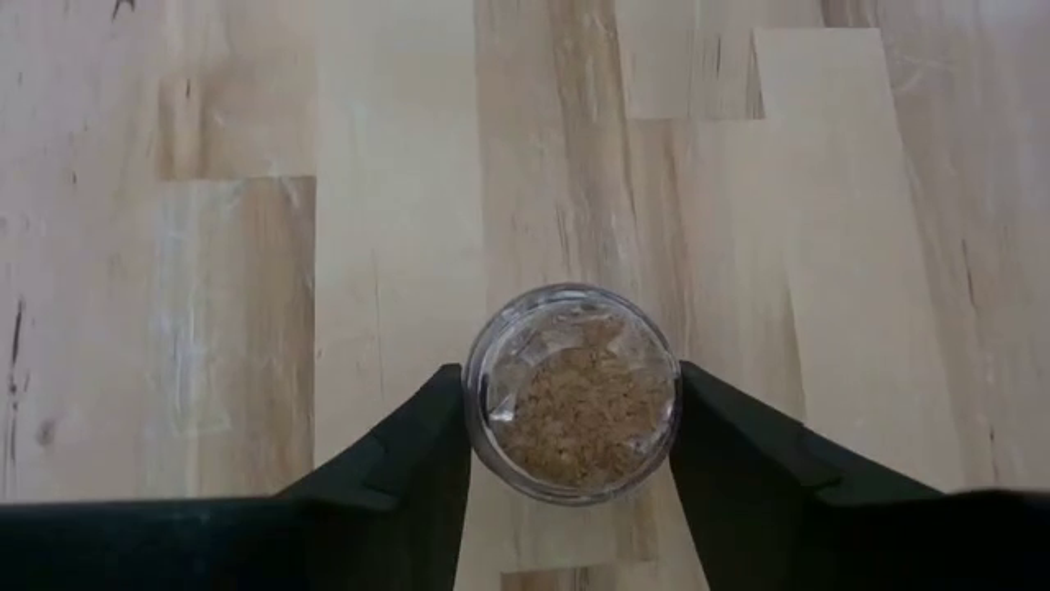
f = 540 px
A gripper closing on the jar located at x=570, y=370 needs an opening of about 3.7 centimetres.
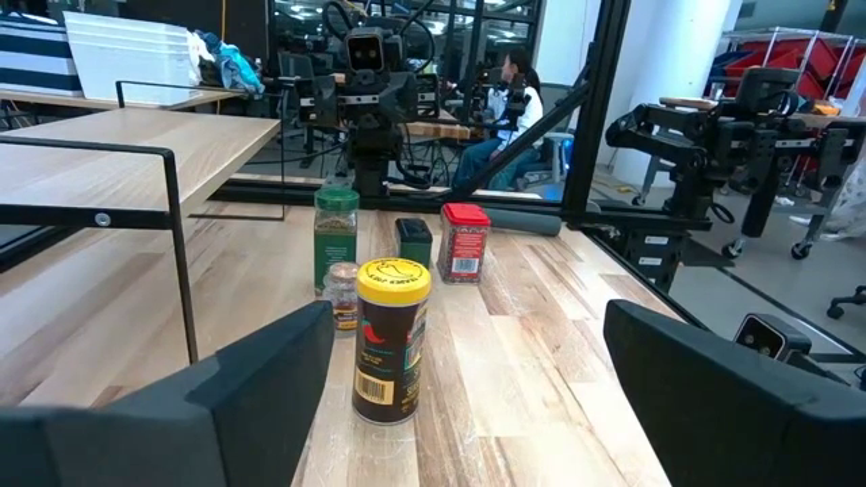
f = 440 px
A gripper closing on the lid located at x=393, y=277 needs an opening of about 4.6 centimetres.
